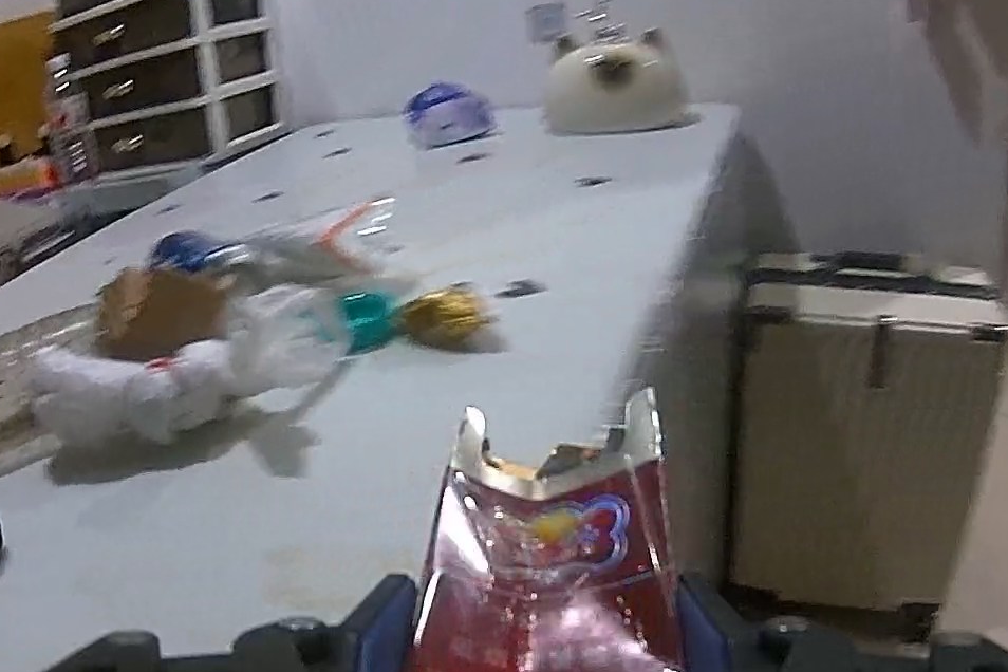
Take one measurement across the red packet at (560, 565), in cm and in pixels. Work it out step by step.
True size ≈ 4.3 cm
Opposite edges: (422, 578), (666, 556)
Size in pixels = sqrt((666 - 422)^2 + (578 - 556)^2) = 245 px
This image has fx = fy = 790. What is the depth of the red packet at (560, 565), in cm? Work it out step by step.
Depth = focal length * true size / size in pixels = 790 * 4.3 / 245 = 13.9 cm
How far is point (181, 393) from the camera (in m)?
0.355
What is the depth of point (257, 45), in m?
1.134
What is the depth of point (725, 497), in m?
1.074
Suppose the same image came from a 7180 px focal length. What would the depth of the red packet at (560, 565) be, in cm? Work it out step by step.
Depth = focal length * true size / size in pixels = 7180 * 4.3 / 245 = 126.0 cm
